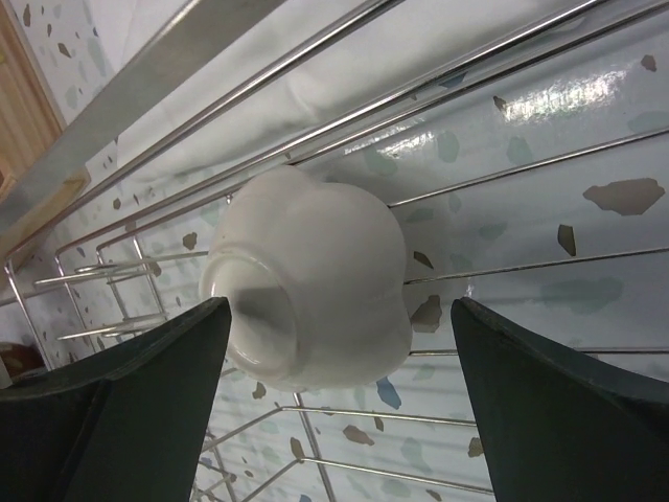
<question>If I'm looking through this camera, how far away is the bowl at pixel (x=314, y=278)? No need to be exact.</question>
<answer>around 13 centimetres</answer>
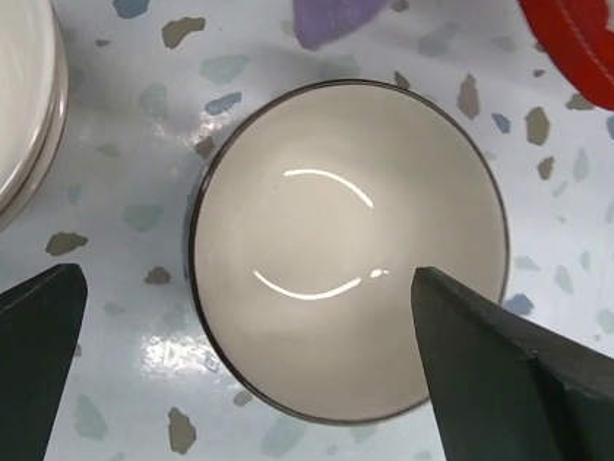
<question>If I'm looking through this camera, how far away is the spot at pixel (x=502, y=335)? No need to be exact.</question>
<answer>around 10 centimetres</answer>
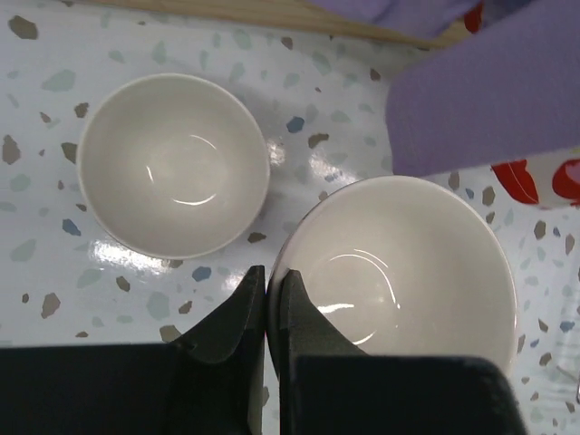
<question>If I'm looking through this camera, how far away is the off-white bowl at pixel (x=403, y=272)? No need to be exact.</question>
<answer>around 20 centimetres</answer>
